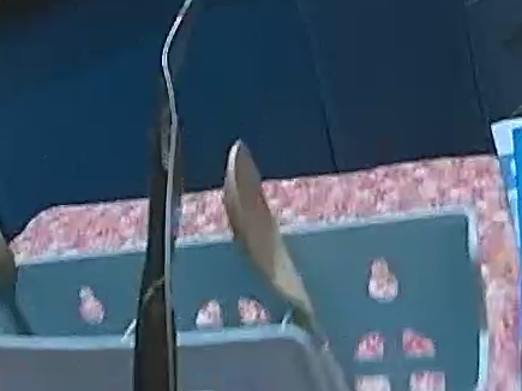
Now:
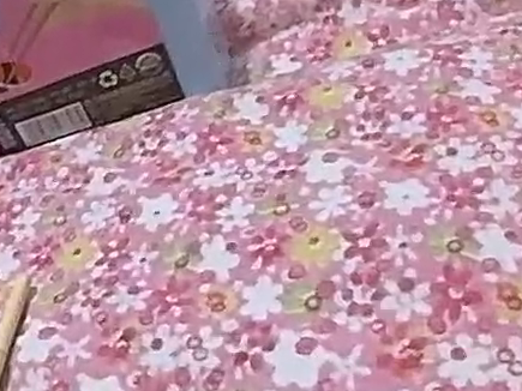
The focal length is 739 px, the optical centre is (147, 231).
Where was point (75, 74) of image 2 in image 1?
out of view
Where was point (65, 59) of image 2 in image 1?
out of view
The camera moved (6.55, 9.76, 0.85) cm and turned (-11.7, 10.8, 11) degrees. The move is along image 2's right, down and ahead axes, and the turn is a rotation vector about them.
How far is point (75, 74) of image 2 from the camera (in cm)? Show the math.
Match in image 1: out of view, so can't triangulate
Depth by eye ≈ 24.8 cm
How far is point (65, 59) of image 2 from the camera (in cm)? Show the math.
Match in image 1: out of view, so can't triangulate
Depth by eye ≈ 24.4 cm
